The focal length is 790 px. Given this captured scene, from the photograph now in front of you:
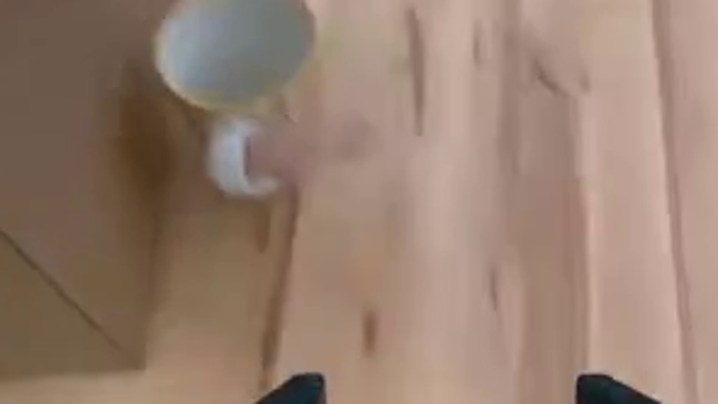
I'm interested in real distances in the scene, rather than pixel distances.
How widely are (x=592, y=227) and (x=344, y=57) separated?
188mm

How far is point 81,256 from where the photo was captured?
1.158 feet

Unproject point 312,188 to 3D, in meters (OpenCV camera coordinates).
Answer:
(-0.027, -0.007, 0.467)

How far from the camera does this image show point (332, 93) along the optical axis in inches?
19.55

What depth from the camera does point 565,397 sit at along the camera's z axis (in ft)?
1.309

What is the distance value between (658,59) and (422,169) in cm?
16.8

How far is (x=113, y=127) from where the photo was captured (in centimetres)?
39.6

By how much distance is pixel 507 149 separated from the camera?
47.1cm

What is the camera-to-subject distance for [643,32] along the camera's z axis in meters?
0.506

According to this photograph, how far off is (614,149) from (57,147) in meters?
0.307

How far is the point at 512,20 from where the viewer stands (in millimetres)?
516

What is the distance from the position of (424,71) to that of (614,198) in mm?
141

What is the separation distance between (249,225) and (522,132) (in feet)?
0.561

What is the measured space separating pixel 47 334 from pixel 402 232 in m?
0.194

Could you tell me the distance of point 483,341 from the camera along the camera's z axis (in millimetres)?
416

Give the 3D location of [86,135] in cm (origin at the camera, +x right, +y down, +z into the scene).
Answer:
(-12.2, -2.9, 36.2)

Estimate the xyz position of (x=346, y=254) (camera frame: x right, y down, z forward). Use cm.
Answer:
(-0.6, 3.0, 44.5)

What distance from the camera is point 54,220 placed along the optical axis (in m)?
0.327
